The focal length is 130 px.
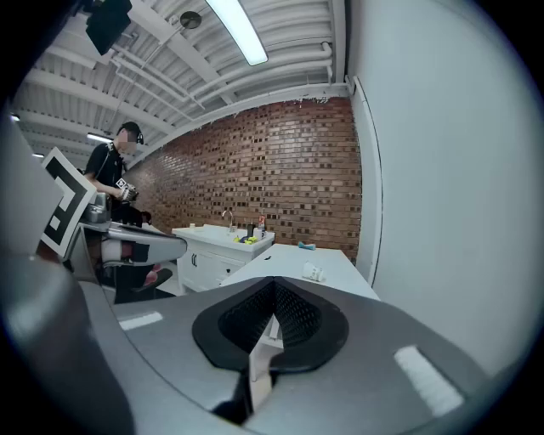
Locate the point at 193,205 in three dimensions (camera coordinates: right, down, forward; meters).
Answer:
(-1.214, -0.138, 1.756)

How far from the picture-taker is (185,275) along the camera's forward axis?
1.17 m

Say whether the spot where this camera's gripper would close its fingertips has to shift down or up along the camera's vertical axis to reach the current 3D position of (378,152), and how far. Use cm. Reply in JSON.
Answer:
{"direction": "up", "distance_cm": 47.6}

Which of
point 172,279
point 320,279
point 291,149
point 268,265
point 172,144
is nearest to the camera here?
point 320,279

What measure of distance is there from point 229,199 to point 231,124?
1.10 meters

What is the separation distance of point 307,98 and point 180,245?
6.244 feet

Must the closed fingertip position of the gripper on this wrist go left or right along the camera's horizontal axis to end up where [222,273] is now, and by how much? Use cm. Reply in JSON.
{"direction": "left", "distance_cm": 42.6}

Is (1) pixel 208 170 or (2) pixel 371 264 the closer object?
(2) pixel 371 264

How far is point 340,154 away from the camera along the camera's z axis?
3.683 feet

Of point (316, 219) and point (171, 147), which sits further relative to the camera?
point (171, 147)

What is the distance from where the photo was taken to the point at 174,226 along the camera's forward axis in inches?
76.17

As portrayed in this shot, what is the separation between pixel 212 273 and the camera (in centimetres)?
102.6

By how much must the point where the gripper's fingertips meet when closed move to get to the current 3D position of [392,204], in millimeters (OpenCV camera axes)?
(679, -109, 464)

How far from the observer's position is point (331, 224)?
1151 mm

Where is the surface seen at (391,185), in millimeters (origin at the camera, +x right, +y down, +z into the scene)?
(680, -166, 576)

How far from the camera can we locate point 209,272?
3.398 ft

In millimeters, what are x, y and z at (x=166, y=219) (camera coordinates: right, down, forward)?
(-2069, 104, 2046)

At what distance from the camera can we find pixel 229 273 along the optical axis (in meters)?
0.96

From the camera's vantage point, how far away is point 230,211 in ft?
4.98

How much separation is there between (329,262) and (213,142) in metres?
2.07

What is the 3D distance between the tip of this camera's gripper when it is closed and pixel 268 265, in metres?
0.59

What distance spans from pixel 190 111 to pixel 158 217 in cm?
223.3

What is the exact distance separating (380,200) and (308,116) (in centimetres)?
119.2

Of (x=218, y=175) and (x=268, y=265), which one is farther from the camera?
(x=218, y=175)

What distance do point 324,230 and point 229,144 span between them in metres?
1.60

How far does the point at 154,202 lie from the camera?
2264 millimetres

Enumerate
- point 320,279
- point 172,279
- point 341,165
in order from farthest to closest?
1. point 172,279
2. point 341,165
3. point 320,279
